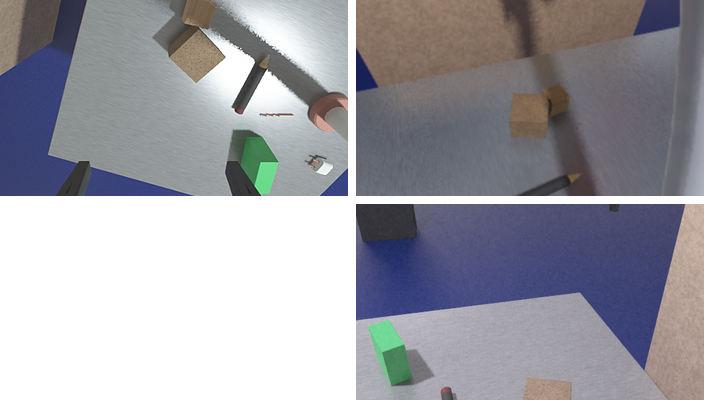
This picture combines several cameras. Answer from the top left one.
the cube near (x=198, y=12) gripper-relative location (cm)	7.0 right; 1.9 up; 30.5 forward
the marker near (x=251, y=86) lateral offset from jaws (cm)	19.8 right
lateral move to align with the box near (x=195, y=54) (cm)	6.8 right
